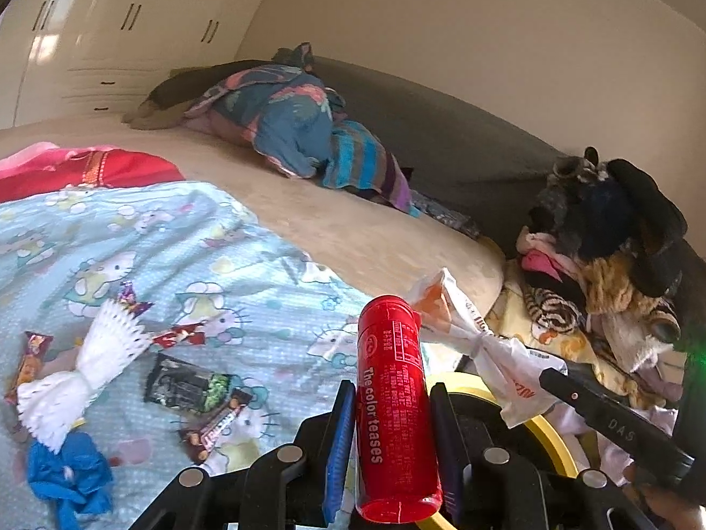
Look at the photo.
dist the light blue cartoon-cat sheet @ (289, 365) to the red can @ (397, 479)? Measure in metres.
about 0.277 metres
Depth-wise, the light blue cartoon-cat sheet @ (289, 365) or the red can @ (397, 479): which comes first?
the red can
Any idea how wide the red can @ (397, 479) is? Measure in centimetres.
about 2.4 centimetres
